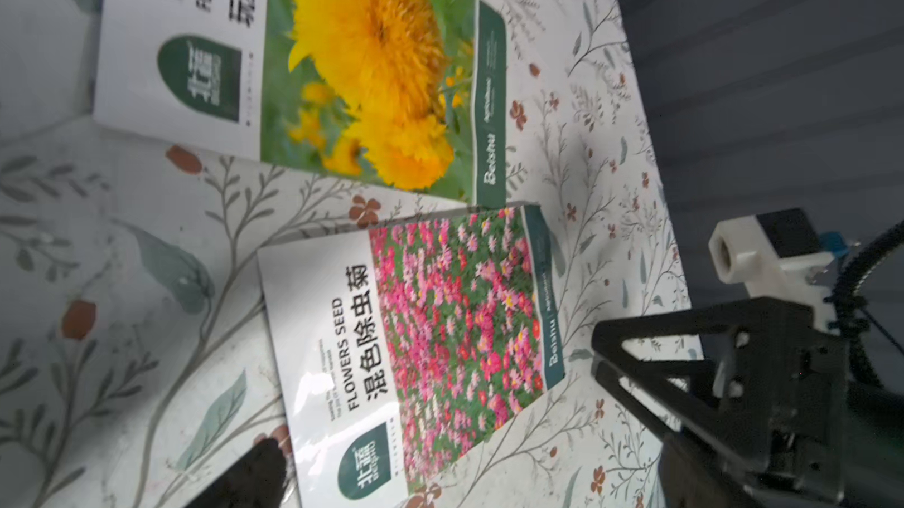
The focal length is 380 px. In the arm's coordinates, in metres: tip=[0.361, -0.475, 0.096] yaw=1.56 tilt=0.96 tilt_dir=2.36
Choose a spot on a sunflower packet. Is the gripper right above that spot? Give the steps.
Sunflower packet: pixel (292, 47)
Where the gripper would land: (334, 405)
Offset right in the image ≈ -0.026 m
Offset up in the image ≈ 0.128 m
Image right, in the arm's axes = (cos(yaw), sin(yaw)) = (cos(1.56), sin(1.56)) = (0.011, 1.000)
Image up, in the arm's axes = (-sin(yaw), cos(yaw)) = (-1.000, 0.011)
Move = offset right × image right + offset up × image up = -0.026 × (0.011, 1.000) + 0.128 × (-1.000, 0.011) = (-0.128, -0.025) m
New position = tip + move = (0.361, -0.475) + (-0.128, -0.025) = (0.233, -0.500) m
Distance to move = √((-0.128)² + (-0.025)²) = 0.130 m
Lined up (within 0.02 m)? 0.130 ≥ 0.02, so no
